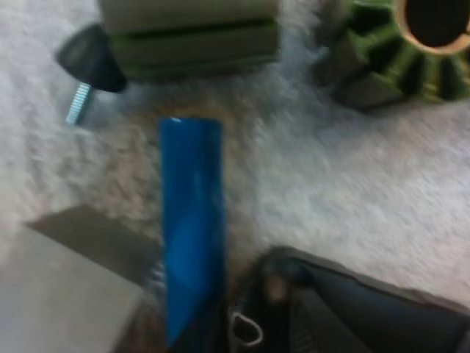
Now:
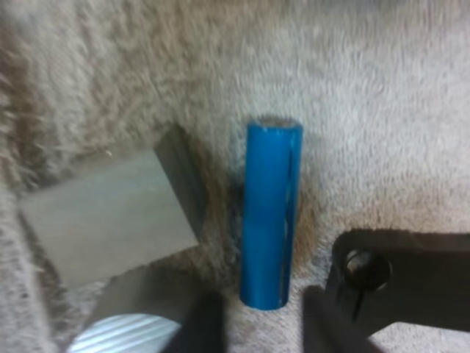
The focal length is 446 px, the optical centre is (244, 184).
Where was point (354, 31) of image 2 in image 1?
[312, 178]
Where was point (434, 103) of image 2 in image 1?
[397, 252]
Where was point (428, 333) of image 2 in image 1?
out of view
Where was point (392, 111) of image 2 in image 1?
[354, 259]
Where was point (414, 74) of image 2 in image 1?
[375, 222]
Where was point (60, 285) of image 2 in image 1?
out of view
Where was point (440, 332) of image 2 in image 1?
out of view
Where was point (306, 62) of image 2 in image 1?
[264, 206]
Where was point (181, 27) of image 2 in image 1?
[138, 168]
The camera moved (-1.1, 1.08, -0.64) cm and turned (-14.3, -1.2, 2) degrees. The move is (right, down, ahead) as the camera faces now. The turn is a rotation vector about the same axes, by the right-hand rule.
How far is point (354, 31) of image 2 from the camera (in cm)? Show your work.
Match in image 1: (312, 178)
Lens distortion: small
Without the rotation = (312, 178) rotated by (14.3, 1.2, -2) degrees = (322, 61)
Parallax in x = 322 - 354 = -32 px
Pixels from centre = 322 - 244 = 78 px
Depth = (focal length * move right - pixels from centre * move ahead) / parallax = (446 * (-1.1) - 78 * (-0.64)) / (-32) = (-490.6 - (-49.92)) / (-32) = -440.68 / (-32) = 13.8 cm
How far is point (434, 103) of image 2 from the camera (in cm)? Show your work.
Match in image 1: (397, 252)
Lens distortion: small
Without the rotation = (397, 252) rotated by (14.3, 1.2, -2) degrees = (407, 135)
Parallax in y = 135 - 103 = 32 px
Pixels from centre = 135 - 184 = -49 px
Depth = (focal length * move down - pixels from centre * move ahead) / parallax = (446 * 1.08 - (-49) * (-0.64)) / 32 = (481.68 - 31.36) / 32 = 450.32 / 32 = 14.1 cm
